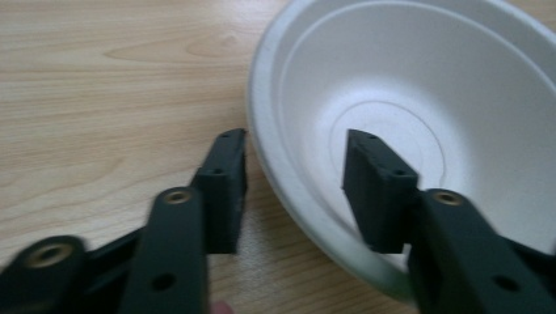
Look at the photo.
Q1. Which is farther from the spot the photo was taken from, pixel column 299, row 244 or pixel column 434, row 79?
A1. pixel column 434, row 79

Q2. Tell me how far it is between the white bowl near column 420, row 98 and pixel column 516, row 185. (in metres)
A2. 0.055 metres

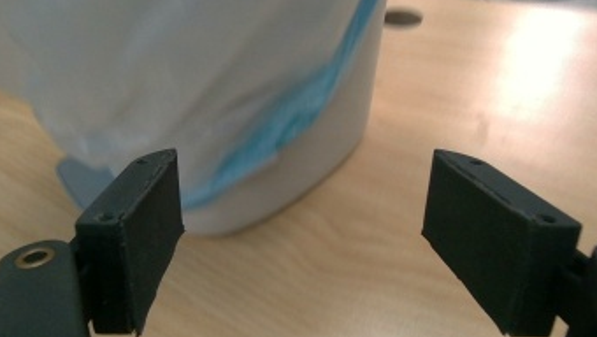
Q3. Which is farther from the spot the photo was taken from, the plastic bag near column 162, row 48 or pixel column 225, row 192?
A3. pixel column 225, row 192

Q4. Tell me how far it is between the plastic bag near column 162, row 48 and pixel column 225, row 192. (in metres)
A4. 0.088 metres

